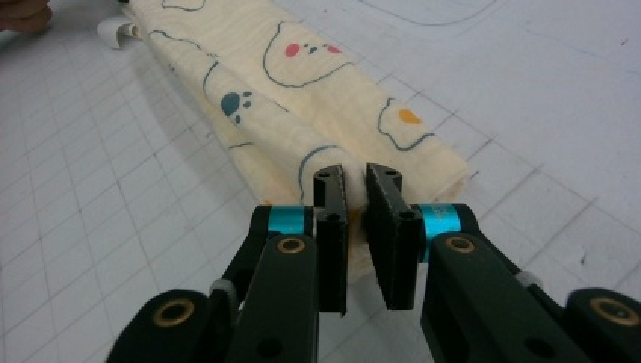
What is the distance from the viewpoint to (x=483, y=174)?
12.2 cm

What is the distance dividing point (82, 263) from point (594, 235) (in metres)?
0.206

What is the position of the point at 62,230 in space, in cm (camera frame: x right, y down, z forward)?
(-13.3, 2.6, 16.8)

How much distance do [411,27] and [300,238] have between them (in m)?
0.147

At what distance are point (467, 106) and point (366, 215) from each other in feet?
0.244

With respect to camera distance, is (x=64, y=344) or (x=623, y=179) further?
(x=64, y=344)

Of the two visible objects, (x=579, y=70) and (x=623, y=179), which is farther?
(x=579, y=70)

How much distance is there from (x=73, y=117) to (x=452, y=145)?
23.7 centimetres

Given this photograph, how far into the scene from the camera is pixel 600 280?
9.6 cm

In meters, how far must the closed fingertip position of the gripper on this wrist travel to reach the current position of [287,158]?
0.029

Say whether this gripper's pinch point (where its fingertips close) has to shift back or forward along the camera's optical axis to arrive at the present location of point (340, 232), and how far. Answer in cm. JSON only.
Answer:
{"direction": "back", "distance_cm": 3.8}

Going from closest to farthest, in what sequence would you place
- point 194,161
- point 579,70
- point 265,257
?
point 265,257 < point 579,70 < point 194,161

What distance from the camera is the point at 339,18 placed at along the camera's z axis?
7.58 inches

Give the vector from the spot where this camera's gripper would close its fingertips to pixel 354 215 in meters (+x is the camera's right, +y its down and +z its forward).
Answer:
(0.002, 0.004, -0.013)

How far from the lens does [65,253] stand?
16.0 cm

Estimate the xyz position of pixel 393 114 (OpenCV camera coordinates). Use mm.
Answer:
(27, -24, 120)

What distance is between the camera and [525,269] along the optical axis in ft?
0.337

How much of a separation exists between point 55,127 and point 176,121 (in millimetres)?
102

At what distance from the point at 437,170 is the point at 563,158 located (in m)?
0.054

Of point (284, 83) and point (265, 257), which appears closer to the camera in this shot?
point (265, 257)

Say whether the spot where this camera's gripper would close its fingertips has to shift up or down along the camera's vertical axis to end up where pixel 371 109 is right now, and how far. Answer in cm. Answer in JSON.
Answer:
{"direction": "up", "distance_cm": 3.4}

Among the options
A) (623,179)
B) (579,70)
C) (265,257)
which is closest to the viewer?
(265,257)

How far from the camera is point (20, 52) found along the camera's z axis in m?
0.297

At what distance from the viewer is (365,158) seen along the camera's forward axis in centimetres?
12.2

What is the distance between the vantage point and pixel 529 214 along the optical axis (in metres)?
0.111

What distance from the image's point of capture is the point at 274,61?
172 mm

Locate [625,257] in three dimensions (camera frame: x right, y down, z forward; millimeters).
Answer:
(91, 23, 97)
